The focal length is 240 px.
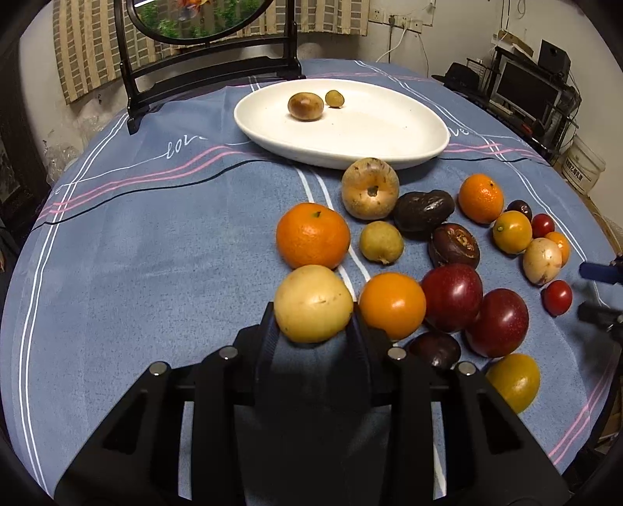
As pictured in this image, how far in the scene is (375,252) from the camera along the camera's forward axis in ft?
0.474

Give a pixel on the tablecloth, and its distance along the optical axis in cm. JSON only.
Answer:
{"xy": [156, 241], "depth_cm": 15.8}

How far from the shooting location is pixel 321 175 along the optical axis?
198mm

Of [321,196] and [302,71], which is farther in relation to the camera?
[302,71]

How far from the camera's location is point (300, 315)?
9.8 cm

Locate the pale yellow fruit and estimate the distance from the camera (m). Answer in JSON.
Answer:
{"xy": [314, 303], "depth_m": 0.099}

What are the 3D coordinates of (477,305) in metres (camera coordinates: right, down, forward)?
(0.088, 0.031, 0.102)

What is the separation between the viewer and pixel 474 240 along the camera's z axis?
146 mm

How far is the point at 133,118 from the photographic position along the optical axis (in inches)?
11.84

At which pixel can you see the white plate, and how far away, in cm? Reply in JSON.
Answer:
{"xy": [389, 129], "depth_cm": 26.8}

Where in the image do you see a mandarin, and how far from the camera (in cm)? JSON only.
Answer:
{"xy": [312, 236], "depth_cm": 12.8}

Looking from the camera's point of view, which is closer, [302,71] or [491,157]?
[491,157]

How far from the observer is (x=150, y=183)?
19.9 centimetres

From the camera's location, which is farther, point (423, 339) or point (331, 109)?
point (331, 109)

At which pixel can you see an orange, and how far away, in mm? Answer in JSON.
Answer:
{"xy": [392, 306], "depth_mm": 104}

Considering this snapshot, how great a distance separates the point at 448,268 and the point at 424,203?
5.3cm

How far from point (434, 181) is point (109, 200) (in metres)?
0.339

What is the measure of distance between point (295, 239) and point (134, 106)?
463 mm

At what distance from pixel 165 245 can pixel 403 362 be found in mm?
170

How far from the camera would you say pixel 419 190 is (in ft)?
0.663

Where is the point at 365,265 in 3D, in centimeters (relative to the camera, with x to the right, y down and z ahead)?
(3.5, 1.2, 15.3)

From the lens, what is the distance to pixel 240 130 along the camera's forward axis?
25.7 cm
